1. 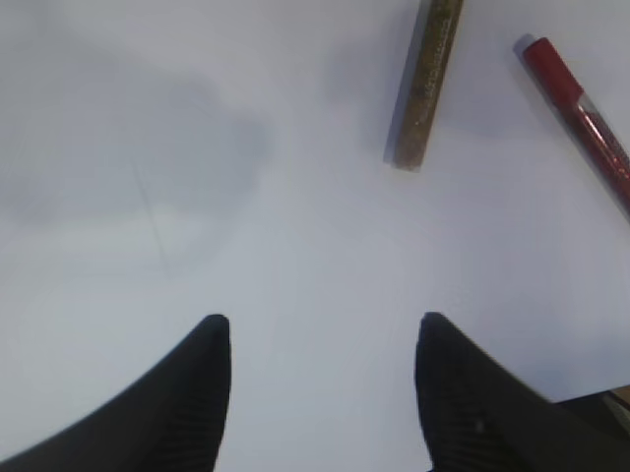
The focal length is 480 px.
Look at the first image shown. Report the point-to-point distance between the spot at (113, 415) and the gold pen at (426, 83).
Approx. 19.0 cm.
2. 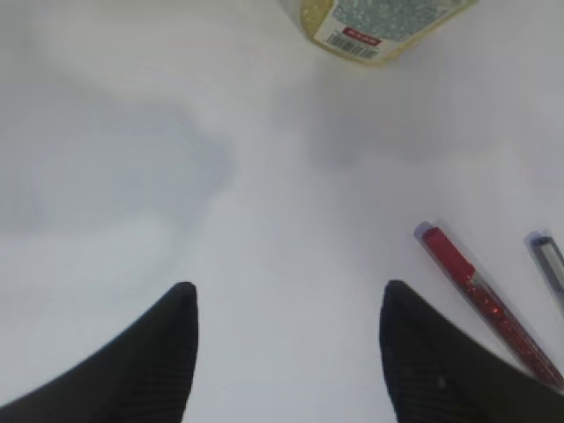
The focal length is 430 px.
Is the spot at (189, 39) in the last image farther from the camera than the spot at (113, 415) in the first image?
Yes.
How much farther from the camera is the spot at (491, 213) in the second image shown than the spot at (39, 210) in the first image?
3.4 cm.
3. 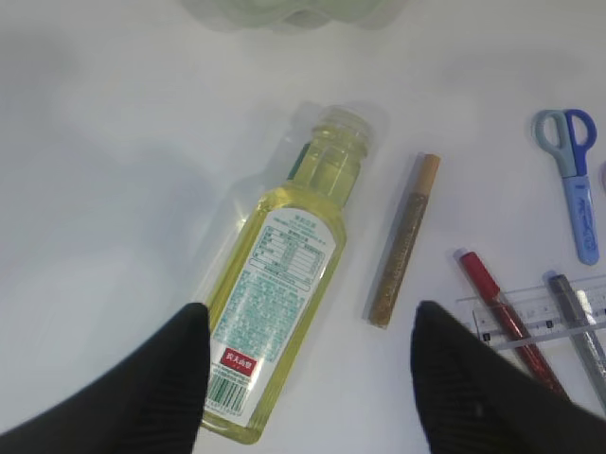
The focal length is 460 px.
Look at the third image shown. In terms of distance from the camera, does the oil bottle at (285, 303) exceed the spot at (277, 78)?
No.
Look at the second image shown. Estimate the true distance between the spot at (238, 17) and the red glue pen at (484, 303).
Approx. 20.8 cm.
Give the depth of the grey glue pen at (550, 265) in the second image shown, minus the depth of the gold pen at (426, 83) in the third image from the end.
3.4 cm.
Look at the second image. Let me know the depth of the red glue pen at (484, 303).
Approx. 24.7 cm.
